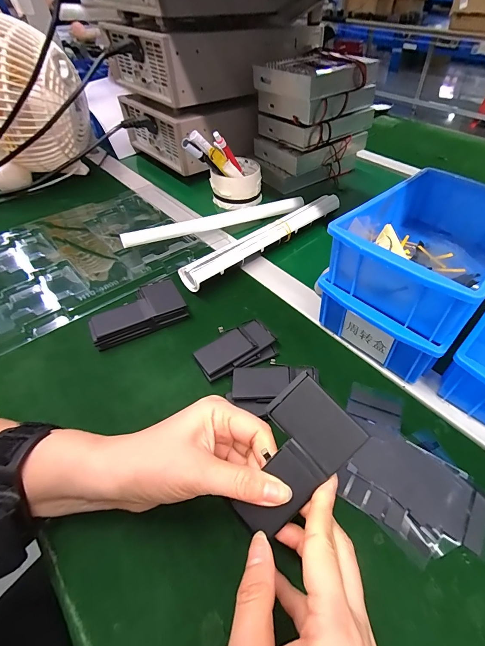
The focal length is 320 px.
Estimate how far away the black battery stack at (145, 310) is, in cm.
35.7
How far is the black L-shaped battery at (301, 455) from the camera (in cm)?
20.5
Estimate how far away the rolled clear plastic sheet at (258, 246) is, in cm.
45.6
